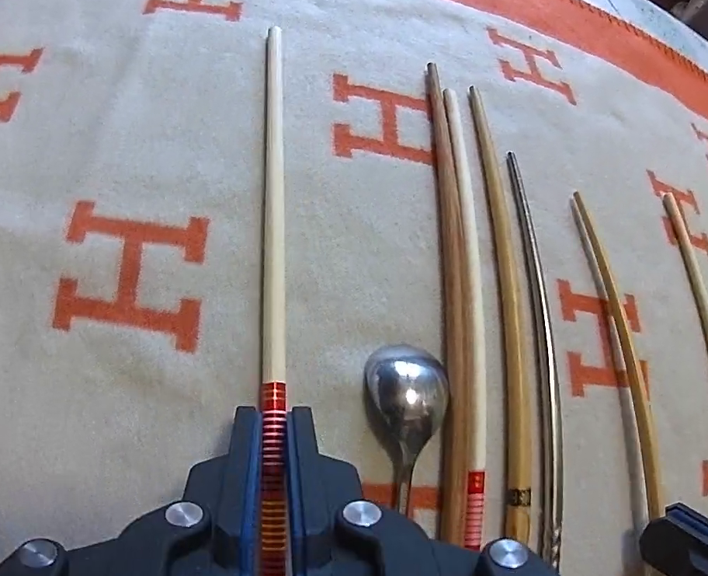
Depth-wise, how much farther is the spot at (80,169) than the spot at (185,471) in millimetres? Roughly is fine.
23 millimeters.
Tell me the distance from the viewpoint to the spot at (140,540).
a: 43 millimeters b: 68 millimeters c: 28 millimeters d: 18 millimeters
b: 68 millimeters
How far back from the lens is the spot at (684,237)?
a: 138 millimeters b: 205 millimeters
b: 205 millimeters
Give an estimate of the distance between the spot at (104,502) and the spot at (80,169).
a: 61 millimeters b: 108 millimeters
b: 108 millimeters
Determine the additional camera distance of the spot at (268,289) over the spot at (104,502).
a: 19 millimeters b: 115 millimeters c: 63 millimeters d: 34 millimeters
d: 34 millimeters
